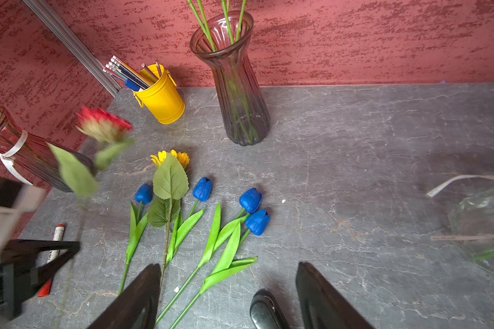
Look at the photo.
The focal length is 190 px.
Which way, and how far, should the hand shift sideways to be centered on the blue tulip at pixel [203, 188]? Reply in plain English.
4.5 cm left or so.

How far ahead of your fingertips is the blue tulip at pixel [203, 188], counting only the way the gripper faces? Reply in plain English.
Approx. 25.7 cm.

distance left right from fingers to the stem at pixel [197, 296]? Reply in plain English.
Something like 4.7 cm left.

Along the approach vector, what's the offset from the TCP to the stem at pixel [197, 296]? Reply in plain English.
13.3 cm along the approach axis.

Based on the wrist camera, what up or down move of the end effector aligns it with the stem at pixel [197, 296]? Reply in plain English.
23.6 cm down relative to the gripper axis.

